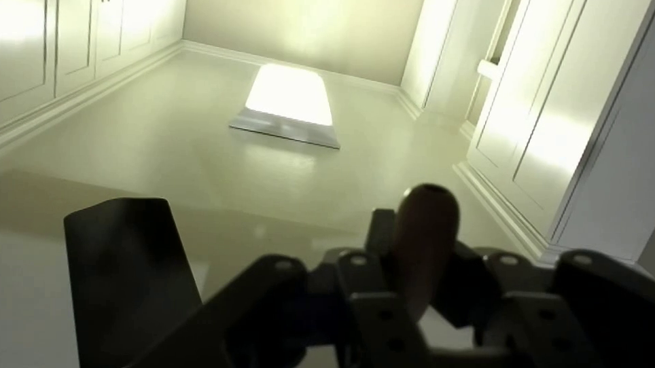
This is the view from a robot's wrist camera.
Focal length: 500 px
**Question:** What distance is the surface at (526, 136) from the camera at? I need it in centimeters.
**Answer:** 194.7 cm

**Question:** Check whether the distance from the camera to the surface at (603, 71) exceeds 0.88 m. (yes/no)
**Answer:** Yes

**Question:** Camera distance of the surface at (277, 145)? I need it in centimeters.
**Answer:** 223.1 cm

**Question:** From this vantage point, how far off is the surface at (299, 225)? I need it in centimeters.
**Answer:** 153.3 cm

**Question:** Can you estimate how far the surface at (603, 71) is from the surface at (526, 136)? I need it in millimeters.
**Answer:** 418 mm

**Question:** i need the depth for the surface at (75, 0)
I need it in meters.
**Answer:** 1.938 m

